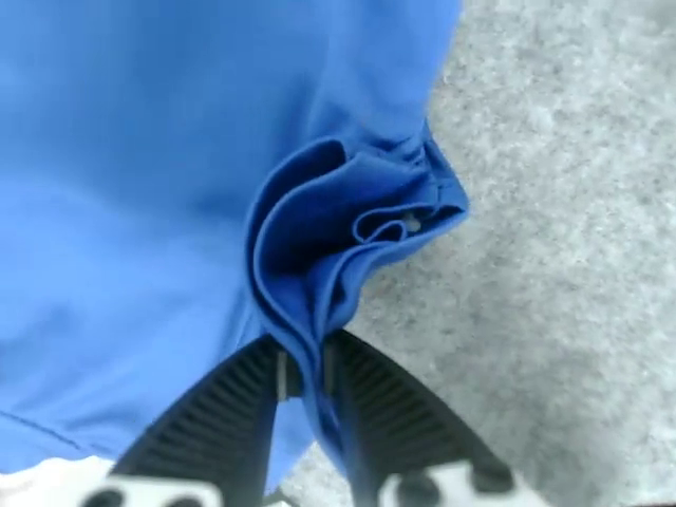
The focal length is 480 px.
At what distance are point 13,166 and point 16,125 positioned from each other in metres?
0.012

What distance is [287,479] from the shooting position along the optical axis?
20.0 cm

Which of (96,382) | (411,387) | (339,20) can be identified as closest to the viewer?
(411,387)

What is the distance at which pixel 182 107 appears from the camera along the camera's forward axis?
13.9 centimetres

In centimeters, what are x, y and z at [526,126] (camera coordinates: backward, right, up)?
(-15.0, 5.9, 4.0)

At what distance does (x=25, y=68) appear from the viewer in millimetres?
135

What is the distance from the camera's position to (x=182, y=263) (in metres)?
0.150

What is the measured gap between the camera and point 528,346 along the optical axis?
174mm

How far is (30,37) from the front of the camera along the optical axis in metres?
0.133

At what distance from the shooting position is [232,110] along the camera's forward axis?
0.458 feet

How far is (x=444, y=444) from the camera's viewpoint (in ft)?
0.282

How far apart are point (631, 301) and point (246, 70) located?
5.82 inches

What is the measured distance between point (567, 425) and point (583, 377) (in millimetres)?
21

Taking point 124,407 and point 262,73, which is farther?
point 124,407

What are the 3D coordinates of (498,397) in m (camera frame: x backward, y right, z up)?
(-0.181, 0.061, -0.054)

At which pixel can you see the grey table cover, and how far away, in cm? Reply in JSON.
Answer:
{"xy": [570, 263], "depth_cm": 16.3}

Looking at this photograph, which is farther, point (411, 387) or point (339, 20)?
point (339, 20)

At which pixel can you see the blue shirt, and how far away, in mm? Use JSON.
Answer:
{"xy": [160, 158], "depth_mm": 143}
